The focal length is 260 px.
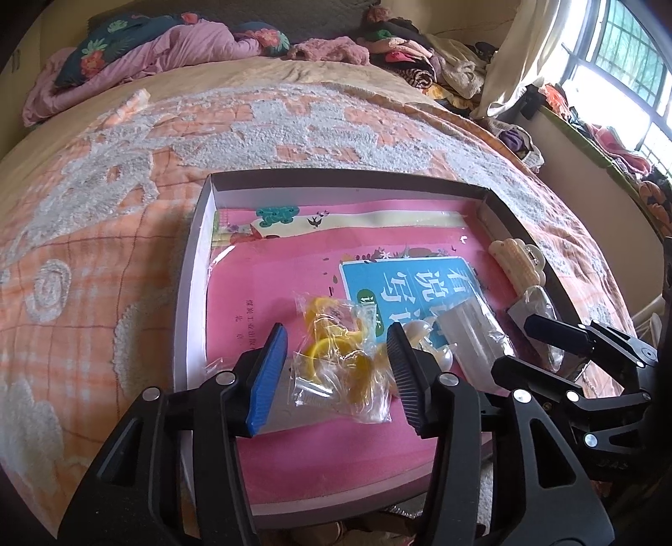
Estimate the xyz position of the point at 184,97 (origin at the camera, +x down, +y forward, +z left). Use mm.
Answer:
(-389, 419, 344)

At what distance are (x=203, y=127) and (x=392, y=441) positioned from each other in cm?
42.9

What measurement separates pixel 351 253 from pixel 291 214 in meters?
0.062

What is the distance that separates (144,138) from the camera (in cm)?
27.3

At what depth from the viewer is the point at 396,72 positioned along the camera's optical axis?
1.145 m

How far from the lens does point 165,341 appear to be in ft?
0.427

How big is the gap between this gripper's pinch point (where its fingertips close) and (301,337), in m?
0.028

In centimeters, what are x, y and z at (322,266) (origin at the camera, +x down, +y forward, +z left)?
(-0.1, 18.4, 0.9)

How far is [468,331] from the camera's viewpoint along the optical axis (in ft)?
0.513

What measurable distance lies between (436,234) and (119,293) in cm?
27.5

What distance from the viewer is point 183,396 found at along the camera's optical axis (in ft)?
0.227

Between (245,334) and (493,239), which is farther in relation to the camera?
(493,239)

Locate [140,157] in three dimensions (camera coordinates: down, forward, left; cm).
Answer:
(-14.2, 24.0, 25.2)

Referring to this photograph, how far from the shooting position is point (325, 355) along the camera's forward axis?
11.4 cm

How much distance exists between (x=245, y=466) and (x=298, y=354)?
0.070m

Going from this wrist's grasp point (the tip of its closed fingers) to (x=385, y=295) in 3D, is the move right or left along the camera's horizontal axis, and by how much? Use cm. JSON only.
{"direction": "right", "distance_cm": 3.4}

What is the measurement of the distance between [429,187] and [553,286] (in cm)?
16.5

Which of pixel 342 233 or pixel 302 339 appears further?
pixel 342 233

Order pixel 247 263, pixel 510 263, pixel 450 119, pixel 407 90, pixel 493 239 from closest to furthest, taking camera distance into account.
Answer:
pixel 247 263 < pixel 510 263 < pixel 493 239 < pixel 450 119 < pixel 407 90

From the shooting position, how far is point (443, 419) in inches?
2.44

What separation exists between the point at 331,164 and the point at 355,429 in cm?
26.4

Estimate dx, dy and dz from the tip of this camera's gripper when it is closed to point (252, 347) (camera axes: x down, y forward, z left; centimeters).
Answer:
(1.1, 0.9, 4.8)

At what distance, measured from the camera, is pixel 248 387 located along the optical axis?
7.2 centimetres

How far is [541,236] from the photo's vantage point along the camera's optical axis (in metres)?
0.284

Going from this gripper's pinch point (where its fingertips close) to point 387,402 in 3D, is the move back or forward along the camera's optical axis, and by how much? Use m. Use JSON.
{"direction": "back", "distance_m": 0.022}

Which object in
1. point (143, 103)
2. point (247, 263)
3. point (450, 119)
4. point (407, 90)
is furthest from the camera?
point (407, 90)
